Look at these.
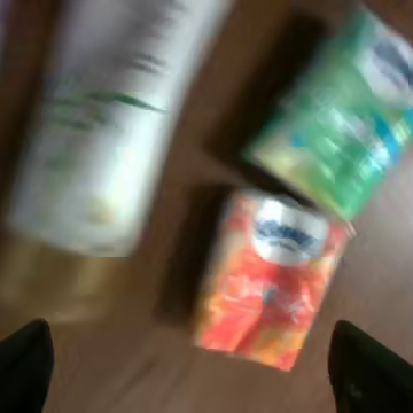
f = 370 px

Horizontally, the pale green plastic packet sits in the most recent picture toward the right.
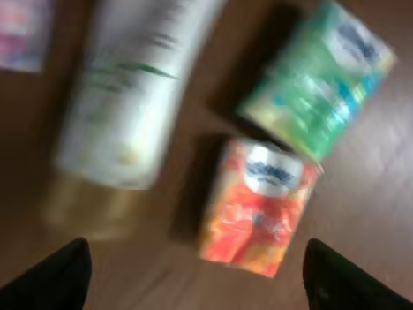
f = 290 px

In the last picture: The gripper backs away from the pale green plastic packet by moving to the left.
